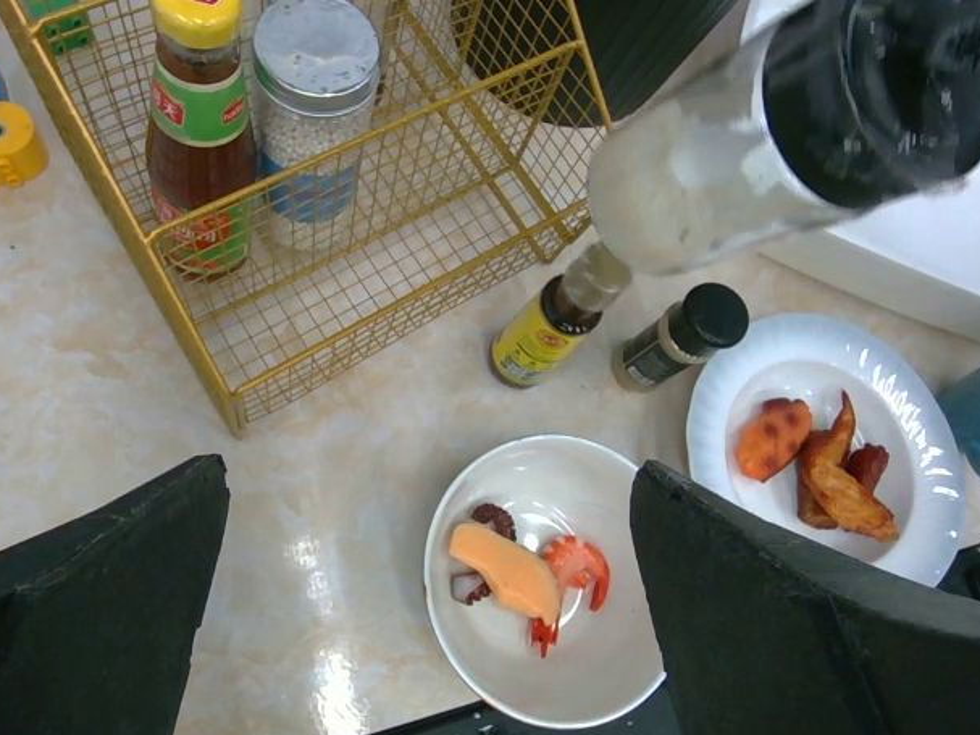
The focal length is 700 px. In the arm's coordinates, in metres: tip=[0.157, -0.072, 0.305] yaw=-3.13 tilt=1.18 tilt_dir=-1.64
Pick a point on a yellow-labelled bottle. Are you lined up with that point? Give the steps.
Yellow-labelled bottle: at (540, 338)
Going straight down, the gripper lands at: (336, 561)
Error right in the image: about 0.108 m
Error up in the image: about 0.121 m
Image right, in the arm's axes = (cos(yaw), sin(yaw)) = (cos(-3.13), sin(-3.13)) = (-1.000, -0.012)
Image up, in the arm's axes = (-sin(yaw), cos(yaw)) = (0.012, -1.000)
Move = error right * image right + error up * image up = 0.108 * (-1.000, -0.012) + 0.121 * (0.012, -1.000) = (-0.107, -0.122) m
Goal = tip + move = (0.157, -0.072) + (-0.107, -0.122) = (0.050, -0.194) m
Distance to move = sqrt((-0.107)^2 + (-0.122)^2) = 0.162 m
Lined up (within 0.02 m)? 0.162 >= 0.02, so no
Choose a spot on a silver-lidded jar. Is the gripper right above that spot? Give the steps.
Silver-lidded jar: at (317, 52)
Going straight down, the gripper lands at: (336, 561)
Error right in the image: about -0.028 m
Error up in the image: about 0.205 m
Image right, in the arm's axes = (cos(yaw), sin(yaw)) = (cos(-3.13), sin(-3.13)) = (-1.000, -0.012)
Image up, in the arm's axes = (-sin(yaw), cos(yaw)) = (0.012, -1.000)
Move = error right * image right + error up * image up = -0.028 * (-1.000, -0.012) + 0.205 * (0.012, -1.000) = (0.030, -0.205) m
Goal = tip + move = (0.157, -0.072) + (0.030, -0.205) = (0.187, -0.277) m
Distance to move = sqrt(0.030^2 + (-0.205)^2) = 0.207 m
Lined up (within 0.02 m)? 0.207 >= 0.02, so no
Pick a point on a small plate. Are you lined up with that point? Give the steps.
Small plate: at (806, 356)
Going straight down, the gripper lands at: (336, 561)
Error right in the image: about 0.326 m
Error up in the image: about 0.141 m
Image right, in the arm's axes = (cos(yaw), sin(yaw)) = (cos(-3.13), sin(-3.13)) = (-1.000, -0.012)
Image up, in the arm's axes = (-sin(yaw), cos(yaw)) = (0.012, -1.000)
Move = error right * image right + error up * image up = 0.326 * (-1.000, -0.012) + 0.141 * (0.012, -1.000) = (-0.324, -0.145) m
Goal = tip + move = (0.157, -0.072) + (-0.324, -0.145) = (-0.167, -0.217) m
Distance to move = sqrt((-0.324)^2 + (-0.145)^2) = 0.355 m
Lined up (within 0.02 m)? 0.355 >= 0.02, so no
